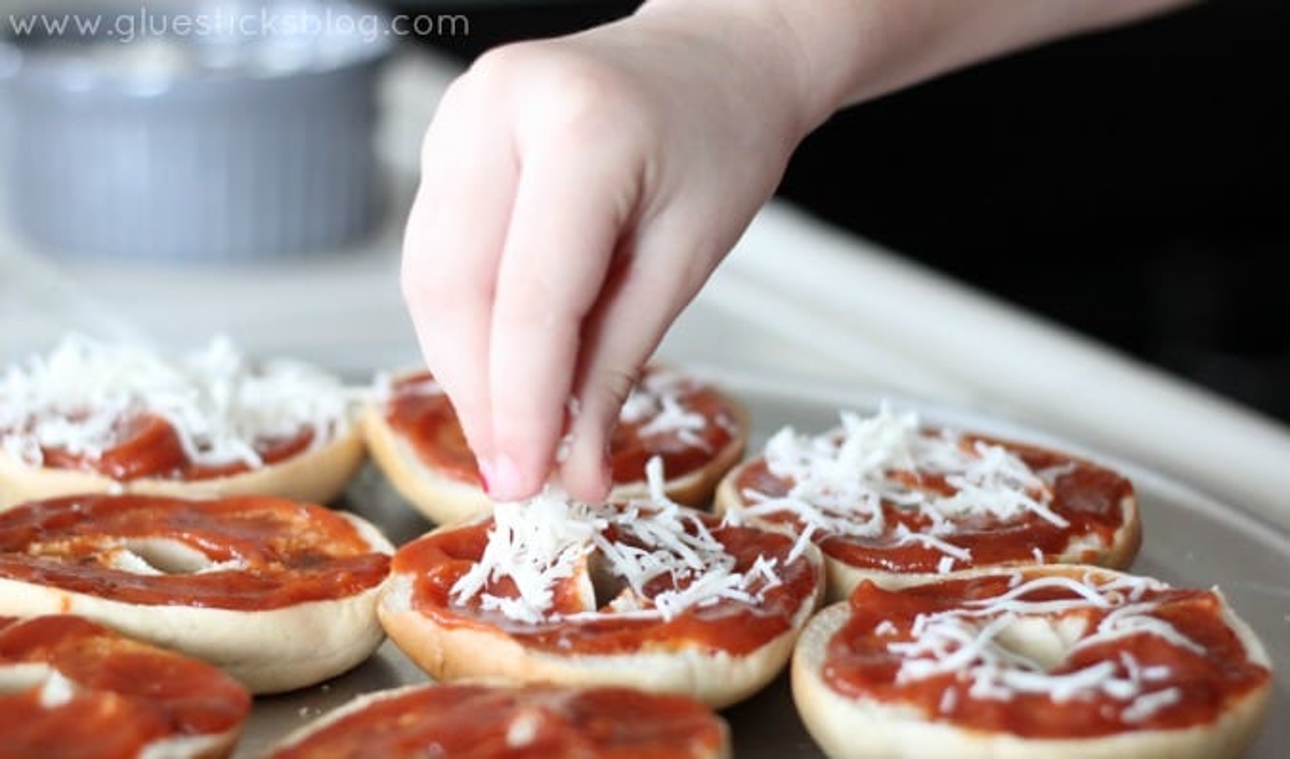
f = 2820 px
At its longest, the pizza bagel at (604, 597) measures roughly 0.093 meters.
